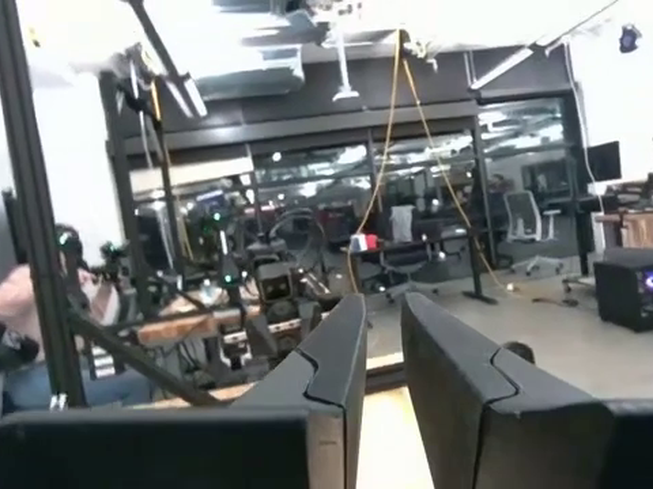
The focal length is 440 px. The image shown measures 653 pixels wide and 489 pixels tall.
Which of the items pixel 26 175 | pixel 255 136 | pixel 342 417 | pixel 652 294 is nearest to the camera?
pixel 342 417

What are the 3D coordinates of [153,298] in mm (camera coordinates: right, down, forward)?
(-762, 236, 1997)

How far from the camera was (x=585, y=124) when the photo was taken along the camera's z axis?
4.514 m

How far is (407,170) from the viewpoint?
16.245 ft

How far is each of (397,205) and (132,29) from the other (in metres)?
2.987

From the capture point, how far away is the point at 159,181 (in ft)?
14.016

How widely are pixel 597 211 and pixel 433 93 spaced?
2162 mm

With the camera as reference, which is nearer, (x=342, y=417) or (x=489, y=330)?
(x=342, y=417)

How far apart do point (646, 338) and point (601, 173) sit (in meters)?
1.625

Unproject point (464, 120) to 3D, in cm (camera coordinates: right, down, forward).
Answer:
(158.0, -142.3, 499.3)

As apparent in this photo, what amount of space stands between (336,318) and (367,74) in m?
5.140

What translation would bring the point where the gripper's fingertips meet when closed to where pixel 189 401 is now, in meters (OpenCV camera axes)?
(-0.241, 0.241, 0.636)

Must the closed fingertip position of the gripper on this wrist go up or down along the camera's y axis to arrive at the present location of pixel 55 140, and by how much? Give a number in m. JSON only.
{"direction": "up", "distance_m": 0.860}

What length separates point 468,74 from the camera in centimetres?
494.5

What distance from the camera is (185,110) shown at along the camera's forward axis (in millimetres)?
4334

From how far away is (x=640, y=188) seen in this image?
133.76 inches

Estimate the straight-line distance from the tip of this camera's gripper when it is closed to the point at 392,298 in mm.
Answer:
5060

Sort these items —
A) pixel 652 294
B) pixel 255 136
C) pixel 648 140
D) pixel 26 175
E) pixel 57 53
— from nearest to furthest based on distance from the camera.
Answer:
pixel 26 175, pixel 652 294, pixel 57 53, pixel 648 140, pixel 255 136

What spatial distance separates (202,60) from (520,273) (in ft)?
13.814

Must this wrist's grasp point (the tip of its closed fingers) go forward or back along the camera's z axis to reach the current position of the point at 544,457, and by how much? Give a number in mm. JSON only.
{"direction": "back", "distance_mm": 60}

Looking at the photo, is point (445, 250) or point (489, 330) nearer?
point (489, 330)

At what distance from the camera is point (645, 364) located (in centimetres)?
252.6

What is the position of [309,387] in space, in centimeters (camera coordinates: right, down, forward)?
(-0.2, 2.0, 6.4)

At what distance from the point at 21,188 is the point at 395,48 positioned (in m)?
4.618

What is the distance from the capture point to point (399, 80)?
192.31 inches

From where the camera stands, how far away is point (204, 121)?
4700mm

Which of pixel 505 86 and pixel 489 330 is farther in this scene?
pixel 505 86
